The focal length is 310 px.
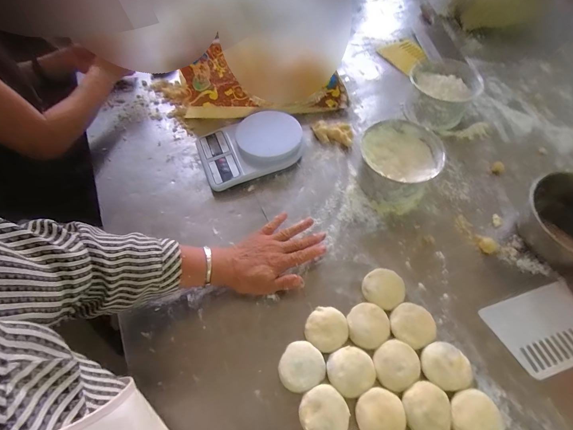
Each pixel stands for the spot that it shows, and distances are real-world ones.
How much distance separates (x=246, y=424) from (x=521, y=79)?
3.269ft

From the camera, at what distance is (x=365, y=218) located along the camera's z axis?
1.964 feet

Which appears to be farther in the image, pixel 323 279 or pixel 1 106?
pixel 1 106

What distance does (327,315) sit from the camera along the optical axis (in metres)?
0.48

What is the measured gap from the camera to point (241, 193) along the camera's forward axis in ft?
2.09

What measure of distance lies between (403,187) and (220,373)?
1.398 ft

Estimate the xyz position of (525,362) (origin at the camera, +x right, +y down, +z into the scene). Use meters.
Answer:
(0.360, 0.222, 0.464)

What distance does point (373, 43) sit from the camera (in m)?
0.90

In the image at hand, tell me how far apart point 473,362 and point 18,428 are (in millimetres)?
528

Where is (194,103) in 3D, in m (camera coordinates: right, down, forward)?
(-0.207, -0.250, 0.695)

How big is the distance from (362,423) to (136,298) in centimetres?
34.8

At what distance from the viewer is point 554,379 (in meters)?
0.45

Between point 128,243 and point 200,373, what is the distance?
0.716ft

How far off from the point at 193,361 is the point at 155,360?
0.188ft

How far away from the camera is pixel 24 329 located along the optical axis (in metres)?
0.23

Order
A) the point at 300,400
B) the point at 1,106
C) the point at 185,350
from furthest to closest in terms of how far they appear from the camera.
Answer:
the point at 1,106 > the point at 185,350 > the point at 300,400

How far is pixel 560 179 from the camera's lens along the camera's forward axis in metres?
0.53

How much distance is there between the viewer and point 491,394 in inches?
17.42

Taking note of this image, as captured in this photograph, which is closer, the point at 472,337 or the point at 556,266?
the point at 472,337

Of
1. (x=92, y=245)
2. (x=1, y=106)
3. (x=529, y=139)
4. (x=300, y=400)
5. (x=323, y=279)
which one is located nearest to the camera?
(x=92, y=245)

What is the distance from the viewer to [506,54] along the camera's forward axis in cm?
86.9

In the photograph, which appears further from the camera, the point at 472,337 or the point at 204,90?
the point at 204,90

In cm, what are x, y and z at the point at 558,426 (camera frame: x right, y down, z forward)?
(37.2, 28.9, 42.1)
